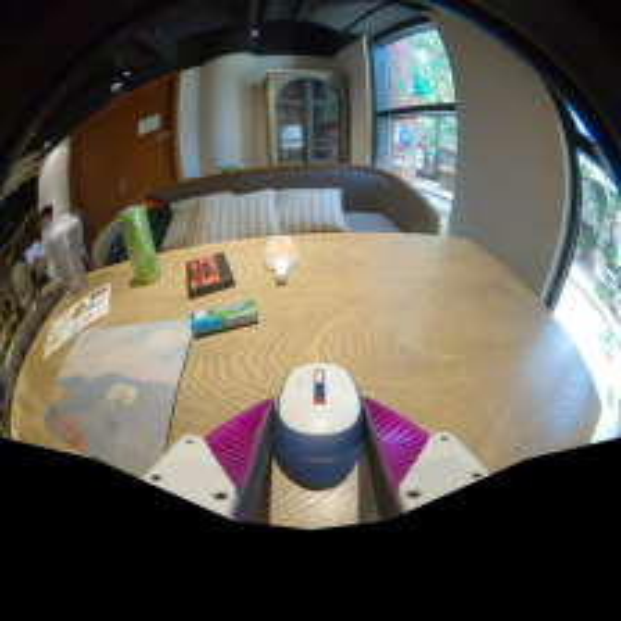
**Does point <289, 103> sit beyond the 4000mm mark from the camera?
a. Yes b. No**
b

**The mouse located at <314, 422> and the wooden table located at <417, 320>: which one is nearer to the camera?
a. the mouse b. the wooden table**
a

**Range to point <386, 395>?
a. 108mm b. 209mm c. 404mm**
b

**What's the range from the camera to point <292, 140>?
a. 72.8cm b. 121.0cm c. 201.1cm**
c

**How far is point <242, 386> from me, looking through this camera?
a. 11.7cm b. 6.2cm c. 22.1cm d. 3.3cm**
c

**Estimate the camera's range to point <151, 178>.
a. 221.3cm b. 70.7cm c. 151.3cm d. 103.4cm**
a

